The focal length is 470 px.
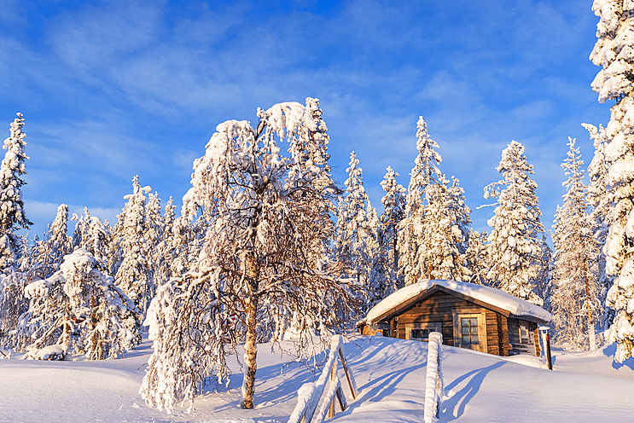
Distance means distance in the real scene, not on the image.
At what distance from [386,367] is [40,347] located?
49.5 ft

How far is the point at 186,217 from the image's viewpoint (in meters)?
10.8

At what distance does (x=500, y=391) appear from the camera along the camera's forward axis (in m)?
12.0

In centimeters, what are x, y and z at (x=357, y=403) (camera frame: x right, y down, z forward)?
(93, 442, 1077)

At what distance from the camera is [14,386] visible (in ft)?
32.1

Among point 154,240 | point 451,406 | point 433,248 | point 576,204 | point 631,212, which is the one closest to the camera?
point 451,406

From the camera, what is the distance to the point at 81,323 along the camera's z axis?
2082cm

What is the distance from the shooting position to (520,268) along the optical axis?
122 feet

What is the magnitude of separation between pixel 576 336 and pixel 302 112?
43622 millimetres

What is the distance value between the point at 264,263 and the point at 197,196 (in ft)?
7.08

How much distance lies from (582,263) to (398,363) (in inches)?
1268

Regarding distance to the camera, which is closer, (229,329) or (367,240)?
(229,329)

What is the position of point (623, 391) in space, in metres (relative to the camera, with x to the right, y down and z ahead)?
(8.00, 4.69, 11.92)

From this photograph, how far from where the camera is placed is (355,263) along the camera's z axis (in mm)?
41560

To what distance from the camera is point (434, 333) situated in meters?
12.2

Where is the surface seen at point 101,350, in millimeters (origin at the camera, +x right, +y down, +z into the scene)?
(-9161, 5924, 20485)

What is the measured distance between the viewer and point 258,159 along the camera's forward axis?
36.6ft

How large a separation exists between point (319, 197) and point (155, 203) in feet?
208

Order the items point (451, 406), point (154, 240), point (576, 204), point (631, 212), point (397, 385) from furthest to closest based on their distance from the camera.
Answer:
point (154, 240)
point (576, 204)
point (631, 212)
point (397, 385)
point (451, 406)

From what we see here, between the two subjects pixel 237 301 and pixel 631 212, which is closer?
pixel 237 301

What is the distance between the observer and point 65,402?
30.2 ft

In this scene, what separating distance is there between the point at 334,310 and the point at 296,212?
2.51 m

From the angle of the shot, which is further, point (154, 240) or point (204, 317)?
point (154, 240)
